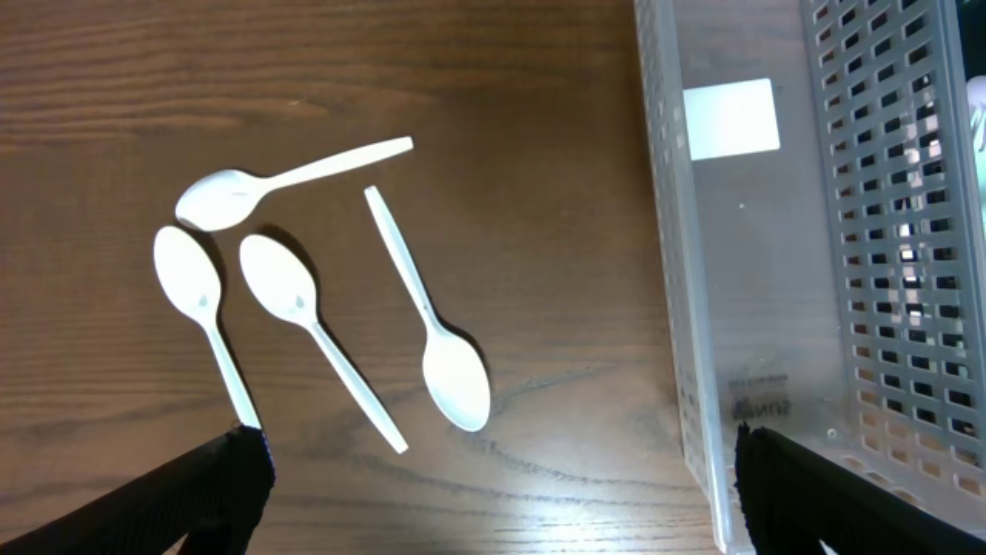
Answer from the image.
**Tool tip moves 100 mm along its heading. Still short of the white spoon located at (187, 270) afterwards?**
yes

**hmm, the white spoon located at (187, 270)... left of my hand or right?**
The white spoon located at (187, 270)? left.

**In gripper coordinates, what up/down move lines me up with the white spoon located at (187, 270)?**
Go 67 mm down.

